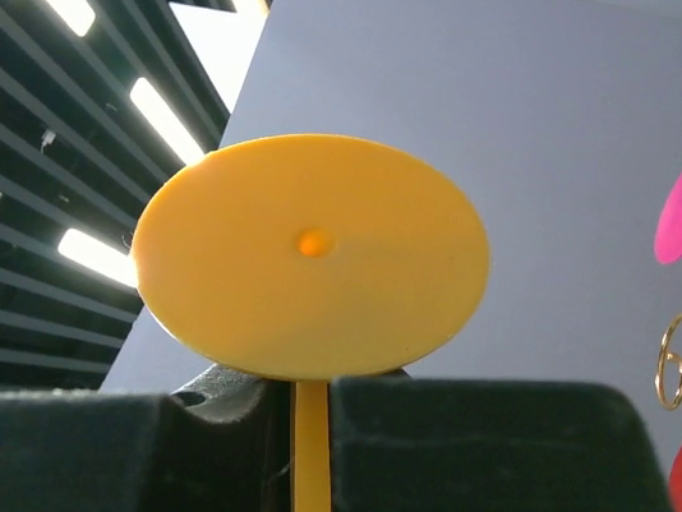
The camera is separated from pixel (431, 139) by 0.732 m.
When pixel (45, 220) and pixel (358, 322) are compared by distance to the camera, the closer is pixel (358, 322).
Seen from the camera, of pixel (428, 313) and pixel (533, 100) the further one is pixel (533, 100).
Of pixel (92, 40) and pixel (374, 5), the one in front from the camera's view is pixel (374, 5).
The distance of pixel (374, 5) from pixel (533, 100) is about 0.292 m.
The actual distance between pixel (45, 220) and pixel (92, 40) is close to 0.789 m.
